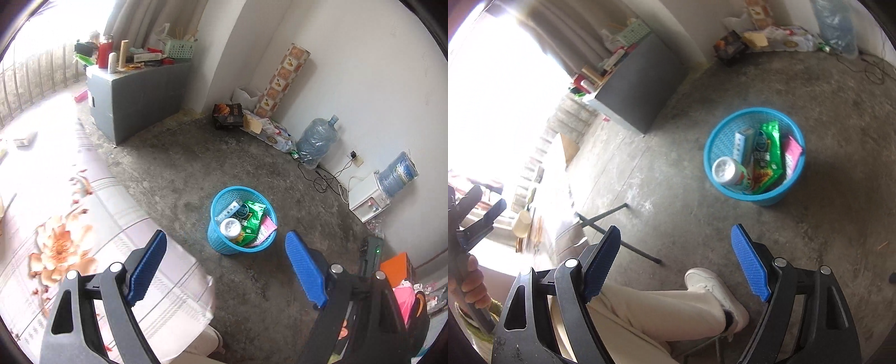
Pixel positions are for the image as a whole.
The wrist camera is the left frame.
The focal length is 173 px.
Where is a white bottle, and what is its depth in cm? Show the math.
Location: (230, 228)
Edges: (220, 223), (240, 233)
Size in pixels = sqrt((240 - 220)^2 + (233 - 223)^2) = 22 px
True size ≈ 6.7 cm
Depth = focal length * true size / size in pixels = 173 * 6.7 / 22 = 52.7 cm
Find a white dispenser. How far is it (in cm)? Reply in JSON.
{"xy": [367, 200], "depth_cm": 111.3}
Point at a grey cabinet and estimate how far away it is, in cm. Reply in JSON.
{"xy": [134, 95], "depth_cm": 68.3}
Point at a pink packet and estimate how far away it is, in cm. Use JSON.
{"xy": [266, 228], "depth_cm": 61.7}
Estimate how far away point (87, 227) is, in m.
0.169
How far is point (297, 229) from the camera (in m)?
0.924
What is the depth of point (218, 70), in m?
0.945
